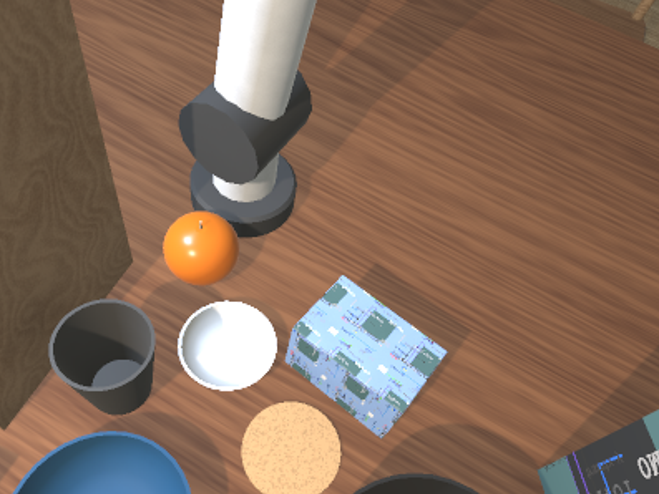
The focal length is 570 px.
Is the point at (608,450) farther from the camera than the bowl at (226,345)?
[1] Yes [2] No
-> 2
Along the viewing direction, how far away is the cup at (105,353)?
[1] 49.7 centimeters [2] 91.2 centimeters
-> 1
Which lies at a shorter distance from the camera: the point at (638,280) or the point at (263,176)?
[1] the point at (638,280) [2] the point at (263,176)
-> 2
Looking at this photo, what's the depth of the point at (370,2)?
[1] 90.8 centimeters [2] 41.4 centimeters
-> 1
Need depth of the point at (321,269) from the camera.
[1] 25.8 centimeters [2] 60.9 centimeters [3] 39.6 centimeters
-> 2
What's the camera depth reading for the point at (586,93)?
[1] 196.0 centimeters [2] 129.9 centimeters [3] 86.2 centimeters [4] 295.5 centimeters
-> 3
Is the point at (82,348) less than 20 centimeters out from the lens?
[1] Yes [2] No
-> 2
